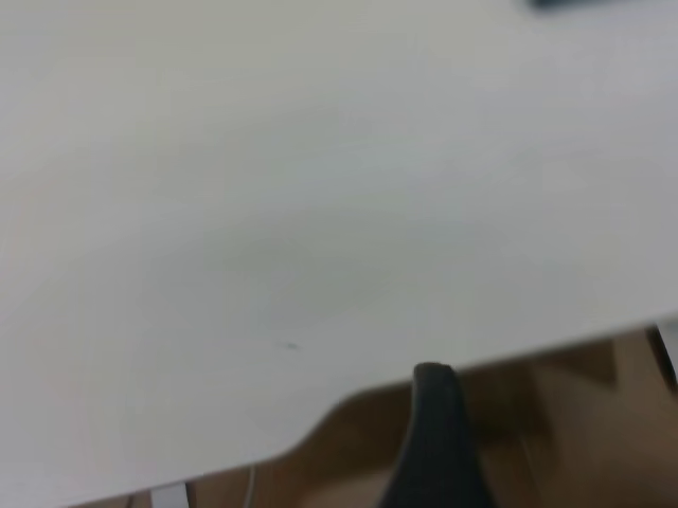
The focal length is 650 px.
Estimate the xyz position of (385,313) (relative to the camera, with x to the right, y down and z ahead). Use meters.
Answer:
(0.022, 0.030, 0.370)

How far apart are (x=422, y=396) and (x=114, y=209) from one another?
33.1 cm

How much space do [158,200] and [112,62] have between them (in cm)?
11.3

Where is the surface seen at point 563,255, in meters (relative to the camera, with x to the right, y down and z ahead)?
(0.128, -0.004, 0.386)

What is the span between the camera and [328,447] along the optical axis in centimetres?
33.7

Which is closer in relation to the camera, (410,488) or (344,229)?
(410,488)

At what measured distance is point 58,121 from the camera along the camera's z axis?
424 millimetres

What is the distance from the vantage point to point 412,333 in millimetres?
364

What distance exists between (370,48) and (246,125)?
10.4 centimetres

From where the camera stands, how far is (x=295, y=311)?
37.1cm

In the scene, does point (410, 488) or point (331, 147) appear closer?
point (410, 488)

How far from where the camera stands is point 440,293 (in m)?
0.375

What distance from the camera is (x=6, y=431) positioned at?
1.119 ft

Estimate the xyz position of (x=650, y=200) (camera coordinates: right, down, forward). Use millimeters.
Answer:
(187, -38, 402)

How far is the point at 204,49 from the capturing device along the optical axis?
44.8 centimetres

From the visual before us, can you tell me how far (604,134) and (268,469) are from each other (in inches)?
11.55

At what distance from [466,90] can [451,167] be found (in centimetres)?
6.2

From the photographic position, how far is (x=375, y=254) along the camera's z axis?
38.6 cm

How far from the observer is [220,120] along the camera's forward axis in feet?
1.398

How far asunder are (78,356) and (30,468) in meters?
0.061

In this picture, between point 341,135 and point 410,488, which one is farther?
point 341,135
